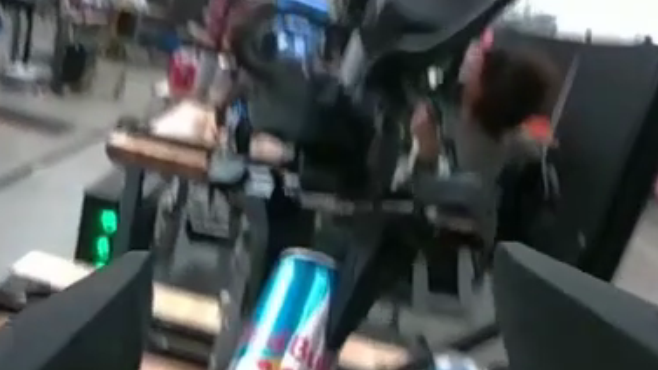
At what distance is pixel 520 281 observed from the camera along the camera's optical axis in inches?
3.83

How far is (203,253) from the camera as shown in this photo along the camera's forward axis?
275.9 cm

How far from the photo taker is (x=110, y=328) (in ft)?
0.266

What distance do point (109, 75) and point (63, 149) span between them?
149.2cm

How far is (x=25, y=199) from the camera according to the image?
3.138 meters

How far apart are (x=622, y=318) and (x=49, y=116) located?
18.017ft

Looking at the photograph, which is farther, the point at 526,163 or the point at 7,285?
the point at 526,163

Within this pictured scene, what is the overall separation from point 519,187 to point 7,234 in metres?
2.408

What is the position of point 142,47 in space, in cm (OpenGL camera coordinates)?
(-185.8, 136.1, -541.5)

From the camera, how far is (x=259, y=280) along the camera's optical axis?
348mm

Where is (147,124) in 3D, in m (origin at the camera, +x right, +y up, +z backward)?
(-0.667, 0.221, -2.005)

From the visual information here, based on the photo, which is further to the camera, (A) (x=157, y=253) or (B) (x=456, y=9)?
(A) (x=157, y=253)

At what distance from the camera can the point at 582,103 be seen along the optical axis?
365.4cm

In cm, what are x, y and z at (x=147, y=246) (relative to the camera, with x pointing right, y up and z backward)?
(-81.5, -27.7, -245.5)

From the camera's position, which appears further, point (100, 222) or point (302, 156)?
point (100, 222)

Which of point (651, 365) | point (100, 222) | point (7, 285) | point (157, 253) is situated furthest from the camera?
point (157, 253)

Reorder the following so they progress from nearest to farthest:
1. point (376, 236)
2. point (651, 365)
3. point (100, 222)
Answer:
point (651, 365) → point (376, 236) → point (100, 222)

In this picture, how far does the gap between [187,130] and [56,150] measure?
252.7 cm

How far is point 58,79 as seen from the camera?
5.235 m

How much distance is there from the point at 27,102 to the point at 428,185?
18.355 ft

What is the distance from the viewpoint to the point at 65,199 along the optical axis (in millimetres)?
3293

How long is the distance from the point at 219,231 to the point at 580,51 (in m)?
2.524

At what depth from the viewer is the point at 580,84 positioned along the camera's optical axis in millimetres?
3690
